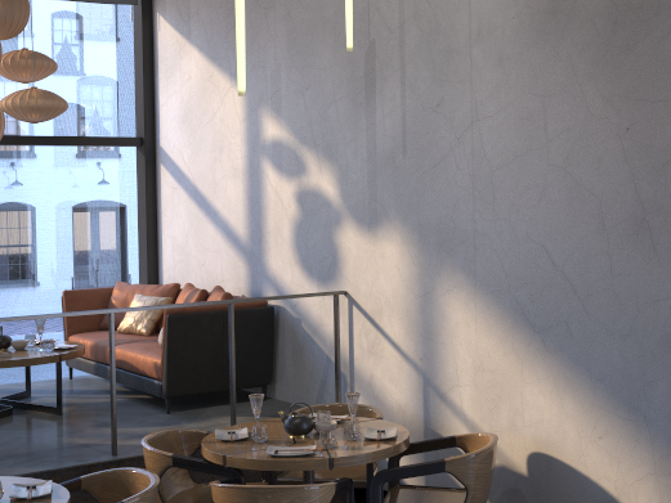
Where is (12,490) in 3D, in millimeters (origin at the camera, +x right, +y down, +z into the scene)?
(-1403, 1042, 5191)

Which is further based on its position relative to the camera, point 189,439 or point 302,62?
point 302,62

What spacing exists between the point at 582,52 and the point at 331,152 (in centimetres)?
247

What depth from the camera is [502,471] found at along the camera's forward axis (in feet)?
20.7

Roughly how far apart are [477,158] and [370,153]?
1101 millimetres

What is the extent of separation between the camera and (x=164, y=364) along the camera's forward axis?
26.3ft

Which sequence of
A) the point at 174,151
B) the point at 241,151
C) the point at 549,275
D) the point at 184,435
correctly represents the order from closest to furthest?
the point at 549,275 → the point at 184,435 → the point at 241,151 → the point at 174,151

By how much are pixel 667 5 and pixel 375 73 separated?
246 centimetres

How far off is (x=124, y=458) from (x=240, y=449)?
117 centimetres

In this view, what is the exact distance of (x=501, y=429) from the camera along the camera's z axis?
6299 mm

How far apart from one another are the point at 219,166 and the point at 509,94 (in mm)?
3592

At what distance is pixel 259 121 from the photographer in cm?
857

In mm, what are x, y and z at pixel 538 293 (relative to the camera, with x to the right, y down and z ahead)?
(1073, 225, 5974)

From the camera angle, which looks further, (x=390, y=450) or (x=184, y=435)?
(x=184, y=435)

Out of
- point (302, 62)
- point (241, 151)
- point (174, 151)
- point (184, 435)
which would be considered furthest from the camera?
point (174, 151)

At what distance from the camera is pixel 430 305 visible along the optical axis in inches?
268

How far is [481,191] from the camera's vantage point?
6.35m

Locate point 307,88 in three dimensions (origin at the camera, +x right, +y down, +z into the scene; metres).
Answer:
(-0.19, -1.14, 7.95)

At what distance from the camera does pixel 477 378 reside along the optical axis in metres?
6.47

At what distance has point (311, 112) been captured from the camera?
26.0 ft

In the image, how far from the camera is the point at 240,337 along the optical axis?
8255mm

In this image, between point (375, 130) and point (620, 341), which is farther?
point (375, 130)

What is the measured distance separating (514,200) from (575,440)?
1309 millimetres
